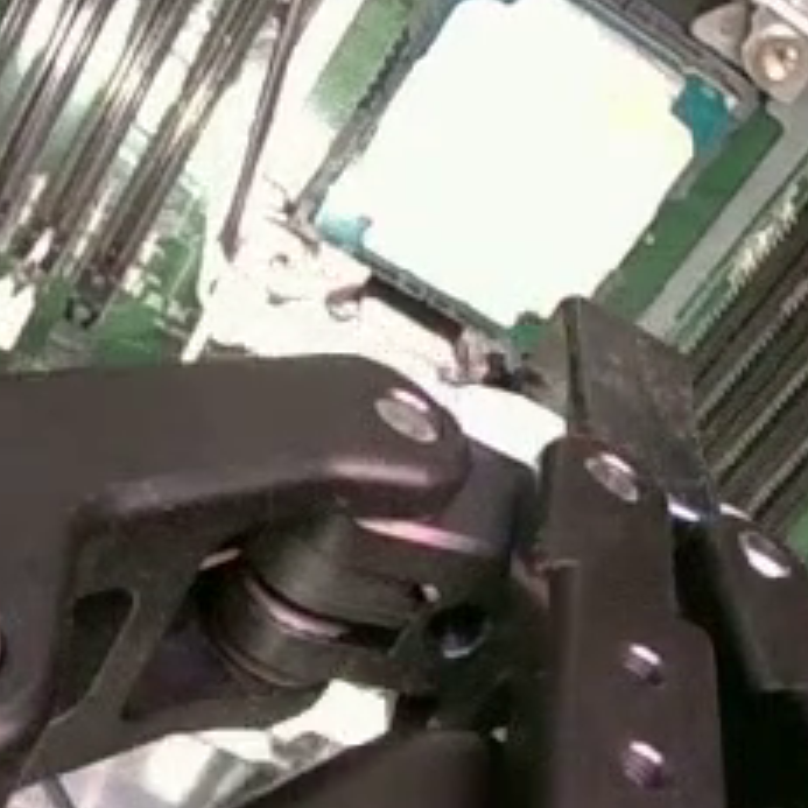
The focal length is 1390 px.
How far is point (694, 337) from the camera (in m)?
0.238
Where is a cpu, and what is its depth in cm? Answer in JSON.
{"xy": [519, 145], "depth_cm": 21.1}
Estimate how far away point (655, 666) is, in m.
0.095
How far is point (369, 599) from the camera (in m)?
0.110
